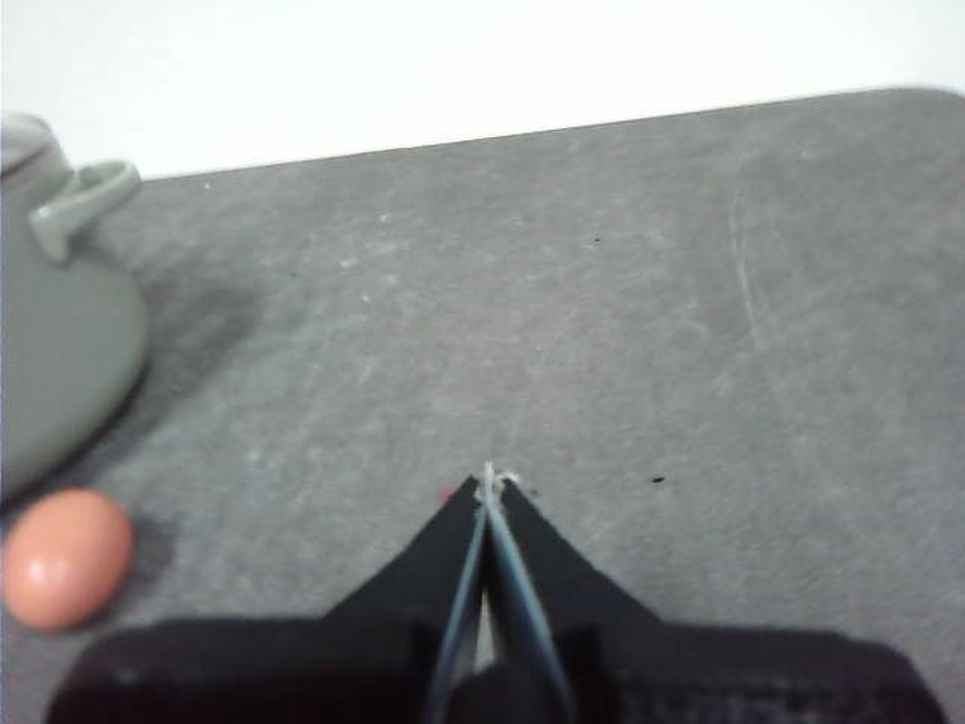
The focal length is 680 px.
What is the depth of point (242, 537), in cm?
29.0
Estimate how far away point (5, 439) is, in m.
0.29
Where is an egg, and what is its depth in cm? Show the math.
Pixel: (67, 558)
Opposite edges: (67, 490), (67, 628)
Apparent size = 628 − 490 = 138 px
True size ≈ 5.4 cm
Depth = focal length × true size ÷ apparent size = 680 × 5.4 ÷ 138 = 26.6 cm
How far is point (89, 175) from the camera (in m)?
0.35
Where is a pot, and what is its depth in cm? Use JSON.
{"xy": [52, 347], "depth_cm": 30.8}
